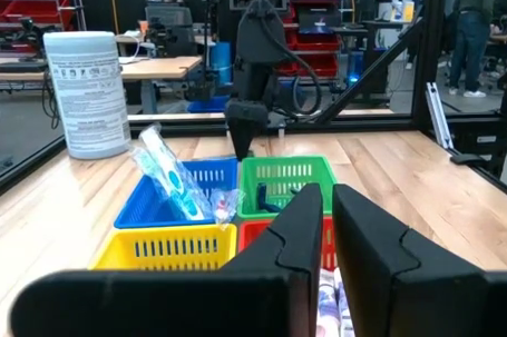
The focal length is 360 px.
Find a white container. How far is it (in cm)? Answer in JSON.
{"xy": [83, 53], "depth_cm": 57.3}
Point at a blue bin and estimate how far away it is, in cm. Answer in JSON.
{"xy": [147, 212], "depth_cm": 38.6}
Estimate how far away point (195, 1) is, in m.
4.00
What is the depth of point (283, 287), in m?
0.04
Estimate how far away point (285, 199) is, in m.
0.49
